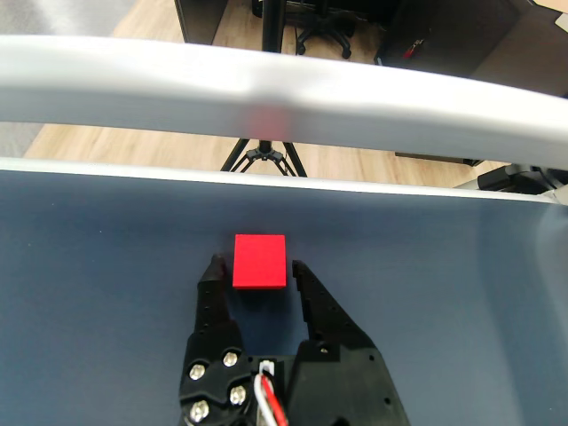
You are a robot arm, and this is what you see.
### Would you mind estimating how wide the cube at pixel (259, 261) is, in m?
Best guess: 0.032 m.

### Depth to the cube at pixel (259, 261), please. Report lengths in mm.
Maybe 134 mm.

